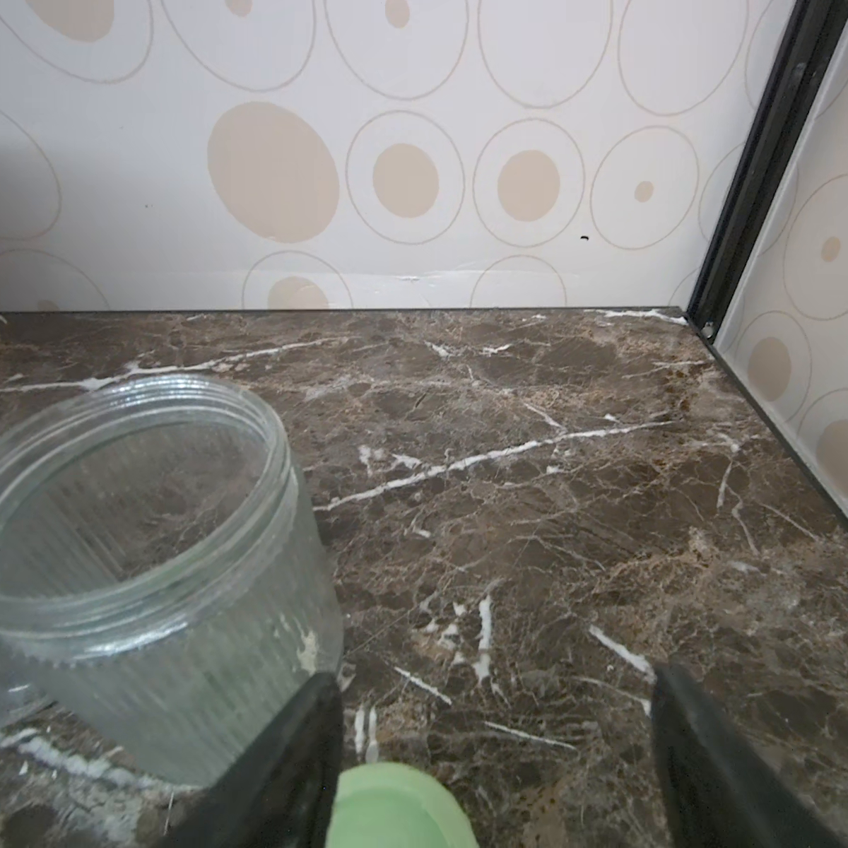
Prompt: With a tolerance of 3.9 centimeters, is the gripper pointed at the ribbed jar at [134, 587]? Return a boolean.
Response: False

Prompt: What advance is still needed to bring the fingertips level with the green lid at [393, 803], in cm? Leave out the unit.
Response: 3.6

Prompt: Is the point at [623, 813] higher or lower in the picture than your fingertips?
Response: Lower

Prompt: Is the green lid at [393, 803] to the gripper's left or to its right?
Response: left

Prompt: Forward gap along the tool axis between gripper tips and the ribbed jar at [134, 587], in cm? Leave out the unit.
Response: 1.4

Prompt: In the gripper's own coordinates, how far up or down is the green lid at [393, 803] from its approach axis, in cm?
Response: 11.0 down

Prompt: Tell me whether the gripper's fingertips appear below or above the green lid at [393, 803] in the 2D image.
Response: Above

